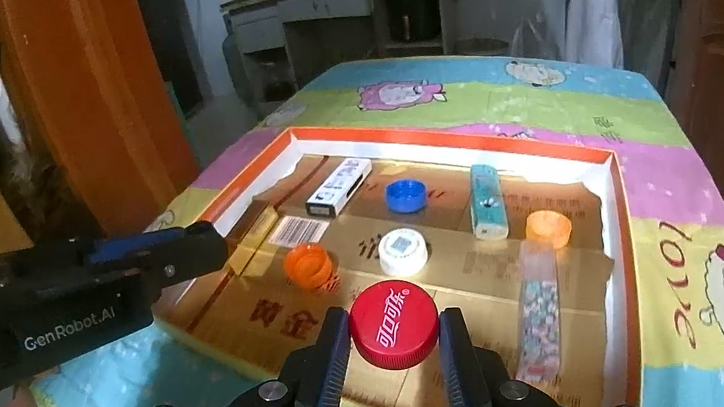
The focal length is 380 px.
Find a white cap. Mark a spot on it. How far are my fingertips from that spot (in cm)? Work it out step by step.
Where the fingertips would meet: at (400, 324), depth ≈ 12.9 cm
White cap: at (402, 250), depth ≈ 23.1 cm
Forward = object depth − fingertip depth = 23.1 − 12.9 = 10.2 cm
Right of the fingertips ≈ 0.2 cm
Down from the fingertips ≈ -1.8 cm
Straight-line distance = √(forward² + right² + down²) = √(10.2² + 0.2² + (-1.8)²) = 10.4 cm
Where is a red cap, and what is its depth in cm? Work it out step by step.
Location: (391, 319)
Opposite edges: (393, 280), (393, 369)
Span in pixels = 369 − 280 = 89 px
True span ≈ 3.0 cm
Distance from the camera = focal length × true span ÷ span in pixels = 380 × 3.0 ÷ 89 = 12.8 cm
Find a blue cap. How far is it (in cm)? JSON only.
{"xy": [405, 194], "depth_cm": 28.5}
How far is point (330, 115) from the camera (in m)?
0.454
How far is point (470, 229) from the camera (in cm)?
25.5
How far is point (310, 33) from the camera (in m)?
1.800
